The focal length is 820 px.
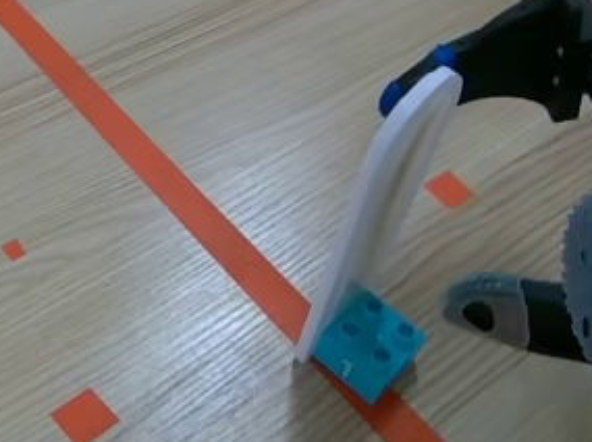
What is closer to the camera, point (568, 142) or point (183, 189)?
point (183, 189)

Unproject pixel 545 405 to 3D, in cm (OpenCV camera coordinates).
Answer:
(10.1, 7.6, 35.8)

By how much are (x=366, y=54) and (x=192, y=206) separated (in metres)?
0.160

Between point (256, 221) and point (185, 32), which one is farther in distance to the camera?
point (185, 32)

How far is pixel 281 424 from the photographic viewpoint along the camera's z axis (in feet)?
1.088

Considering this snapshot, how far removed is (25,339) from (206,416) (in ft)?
0.272

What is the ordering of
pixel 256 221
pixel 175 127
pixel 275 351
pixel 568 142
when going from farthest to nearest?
1. pixel 568 142
2. pixel 175 127
3. pixel 256 221
4. pixel 275 351

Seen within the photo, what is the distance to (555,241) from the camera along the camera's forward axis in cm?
41.6

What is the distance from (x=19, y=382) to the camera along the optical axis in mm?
323

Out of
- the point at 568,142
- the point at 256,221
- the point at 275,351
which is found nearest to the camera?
the point at 275,351

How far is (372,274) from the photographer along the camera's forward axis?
0.350 m

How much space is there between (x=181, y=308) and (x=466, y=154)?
0.594 ft

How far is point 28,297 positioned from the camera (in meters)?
0.348

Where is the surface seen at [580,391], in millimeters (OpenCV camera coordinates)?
(118, 71, 365)

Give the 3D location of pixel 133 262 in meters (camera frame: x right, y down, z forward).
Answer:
(-0.074, 0.019, 0.369)

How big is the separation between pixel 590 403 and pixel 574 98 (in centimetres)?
12.7

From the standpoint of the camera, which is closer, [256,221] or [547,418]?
[547,418]

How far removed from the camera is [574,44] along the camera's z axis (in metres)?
0.333

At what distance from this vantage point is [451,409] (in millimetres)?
349

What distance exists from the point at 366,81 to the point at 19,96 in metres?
0.195

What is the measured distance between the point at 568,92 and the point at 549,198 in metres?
0.096

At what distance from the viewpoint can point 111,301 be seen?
35.4cm

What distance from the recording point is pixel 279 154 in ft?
1.402
